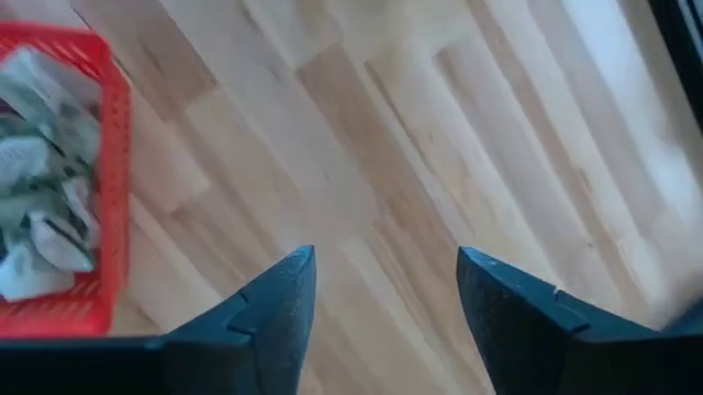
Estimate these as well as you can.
(1) whats closer to the camera the spot at pixel (135, 92) or the spot at pixel (305, 367)
Answer in a sentence.
Solution: The nearer one is the spot at pixel (135, 92).
(2) I want to know how far the spot at pixel (305, 367) is from the spot at pixel (350, 207). (Unit: millimetres) Answer in a sentence.
Solution: My estimate is 127 millimetres.
(3) How far into the scene is the spot at pixel (350, 207), counting from the camera? (Unit: millimetres) Tell me briefly.
Solution: Approximately 264 millimetres.
(4) Report the depth value at the spot at pixel (14, 298). (Unit: millimetres) Answer in a sentence.
Solution: Its depth is about 190 millimetres.
(5) Judging from the image, how far is the spot at pixel (14, 298) from the spot at pixel (677, 157)? (Unit: millimetres) Tell me briefly.
Solution: Approximately 500 millimetres.
